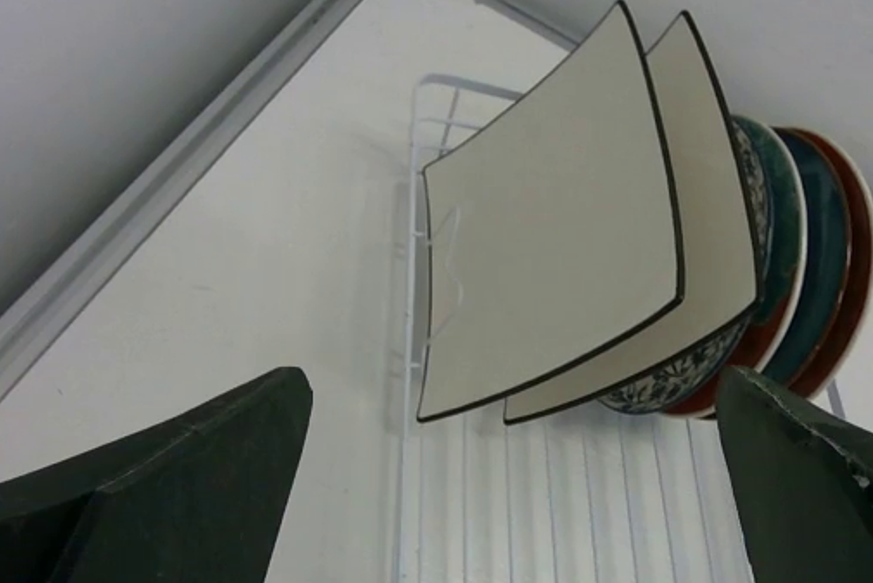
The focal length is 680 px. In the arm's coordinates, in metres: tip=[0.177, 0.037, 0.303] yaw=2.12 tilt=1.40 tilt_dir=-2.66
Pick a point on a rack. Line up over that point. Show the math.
Rack: at (571, 570)
Spot straight below the gripper: (357, 572)
Error right in the image ≈ 0.141 m
Error up in the image ≈ 0.008 m
Image right, in the arm's axes = (cos(yaw), sin(yaw)) = (cos(2.12), sin(2.12)) = (-0.522, 0.853)
Image up, in the arm's axes = (-sin(yaw), cos(yaw)) = (-0.853, -0.522)
Move = error right · image right + error up · image up = 0.141 · (-0.522, 0.853) + 0.008 · (-0.853, -0.522) = (-0.080, 0.116) m
New position = tip + move = (0.177, 0.037) + (-0.080, 0.116) = (0.097, 0.153) m
Length of the move = √((-0.080)² + 0.116²) = 0.141 m
Lined up before the move (within 0.02 m)? 0.141 ≥ 0.02, so no
